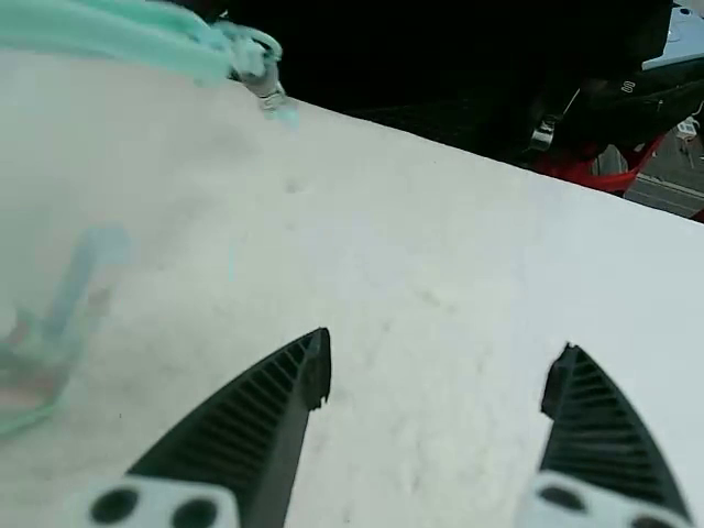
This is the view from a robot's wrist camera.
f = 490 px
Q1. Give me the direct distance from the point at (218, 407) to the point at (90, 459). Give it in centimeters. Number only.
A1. 21.6

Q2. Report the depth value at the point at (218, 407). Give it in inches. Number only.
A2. 3.9

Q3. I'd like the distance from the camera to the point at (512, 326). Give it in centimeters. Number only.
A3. 35.8

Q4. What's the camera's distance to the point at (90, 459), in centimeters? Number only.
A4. 26.5

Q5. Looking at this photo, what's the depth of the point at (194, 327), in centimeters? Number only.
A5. 31.8

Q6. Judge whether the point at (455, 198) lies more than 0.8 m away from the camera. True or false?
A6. false

